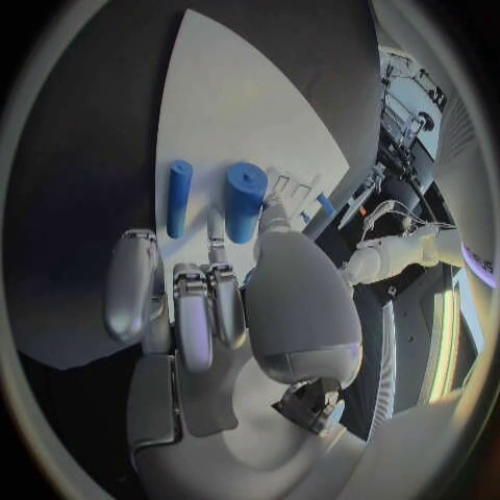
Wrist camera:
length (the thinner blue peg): 4.7 centimetres
